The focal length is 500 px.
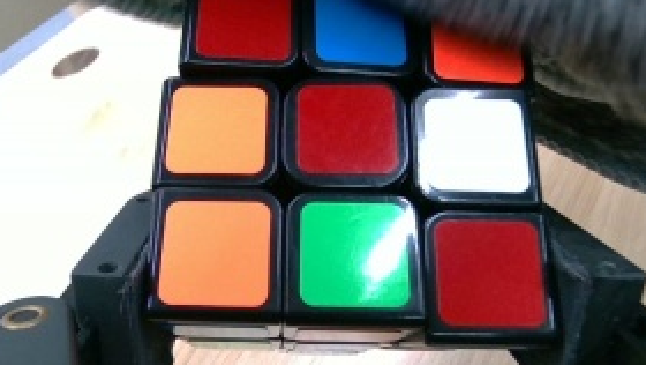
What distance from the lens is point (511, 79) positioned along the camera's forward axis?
8.9cm

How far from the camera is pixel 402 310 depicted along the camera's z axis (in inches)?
2.94

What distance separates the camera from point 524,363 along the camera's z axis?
91mm

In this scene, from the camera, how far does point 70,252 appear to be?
26.7 centimetres

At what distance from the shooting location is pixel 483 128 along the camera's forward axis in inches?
3.39

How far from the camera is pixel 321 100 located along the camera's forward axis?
0.085 m

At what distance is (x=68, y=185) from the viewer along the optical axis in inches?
12.33

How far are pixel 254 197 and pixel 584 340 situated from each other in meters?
0.054

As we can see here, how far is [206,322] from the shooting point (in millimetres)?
74

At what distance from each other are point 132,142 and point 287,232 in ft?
0.938

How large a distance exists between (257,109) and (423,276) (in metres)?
0.038

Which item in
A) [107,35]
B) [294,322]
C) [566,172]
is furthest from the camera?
[107,35]

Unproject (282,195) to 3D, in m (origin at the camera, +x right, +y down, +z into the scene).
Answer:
(-0.007, 0.002, 0.083)

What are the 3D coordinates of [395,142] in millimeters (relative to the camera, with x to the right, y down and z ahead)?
(12, -6, 84)

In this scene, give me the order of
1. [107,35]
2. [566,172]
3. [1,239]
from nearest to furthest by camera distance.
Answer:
[566,172] → [1,239] → [107,35]

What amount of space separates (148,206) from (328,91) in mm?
41

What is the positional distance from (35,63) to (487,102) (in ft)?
1.658

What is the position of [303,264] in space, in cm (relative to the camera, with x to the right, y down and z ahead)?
(-0.3, 1.3, 7.6)

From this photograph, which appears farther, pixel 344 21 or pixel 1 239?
pixel 1 239

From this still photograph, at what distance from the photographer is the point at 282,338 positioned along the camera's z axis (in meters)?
0.082

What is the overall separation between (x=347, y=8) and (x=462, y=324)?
0.185 ft

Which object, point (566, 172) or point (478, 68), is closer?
point (478, 68)
